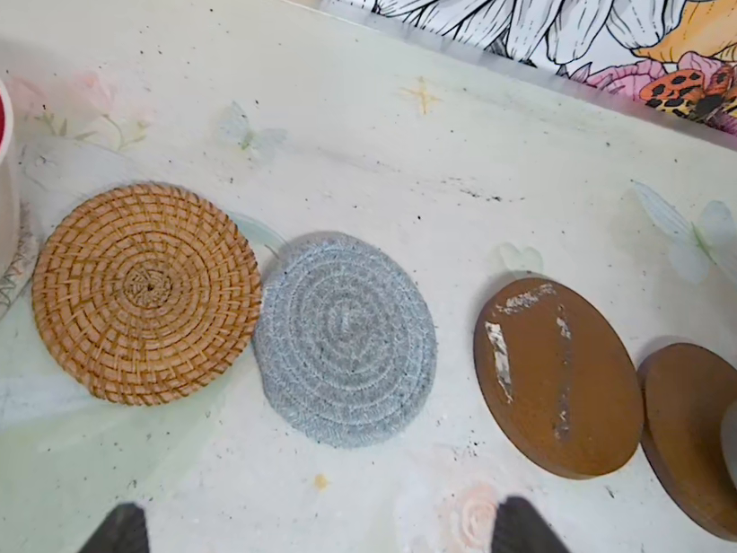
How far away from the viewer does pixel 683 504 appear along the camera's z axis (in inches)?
14.96

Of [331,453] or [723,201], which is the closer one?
[331,453]

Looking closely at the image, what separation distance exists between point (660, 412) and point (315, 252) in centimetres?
22.9

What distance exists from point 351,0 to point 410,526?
37.1 centimetres

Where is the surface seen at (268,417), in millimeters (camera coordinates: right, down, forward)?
(-50, 61, 299)

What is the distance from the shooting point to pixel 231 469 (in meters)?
0.283

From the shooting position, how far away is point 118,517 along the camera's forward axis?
0.297 ft

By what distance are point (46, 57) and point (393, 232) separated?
22.8 centimetres

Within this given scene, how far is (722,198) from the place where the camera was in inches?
21.59

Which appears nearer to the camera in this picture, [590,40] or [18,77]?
[18,77]

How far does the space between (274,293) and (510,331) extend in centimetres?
14.3

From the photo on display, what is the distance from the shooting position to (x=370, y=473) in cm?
31.0

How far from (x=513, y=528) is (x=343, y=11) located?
44.5 cm

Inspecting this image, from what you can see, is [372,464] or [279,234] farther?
[279,234]

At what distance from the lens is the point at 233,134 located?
0.360 metres

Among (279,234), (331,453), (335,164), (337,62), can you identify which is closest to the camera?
(331,453)

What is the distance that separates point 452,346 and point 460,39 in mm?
285

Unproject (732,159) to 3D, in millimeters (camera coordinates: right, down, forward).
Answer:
(339, -107, 586)

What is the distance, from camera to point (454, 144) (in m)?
0.439

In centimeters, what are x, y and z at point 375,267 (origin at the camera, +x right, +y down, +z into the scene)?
(0.2, -0.7, 35.6)

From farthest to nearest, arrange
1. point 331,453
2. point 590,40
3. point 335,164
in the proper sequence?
point 590,40 → point 335,164 → point 331,453

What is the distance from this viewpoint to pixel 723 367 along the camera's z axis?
433mm

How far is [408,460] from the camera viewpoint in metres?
0.322
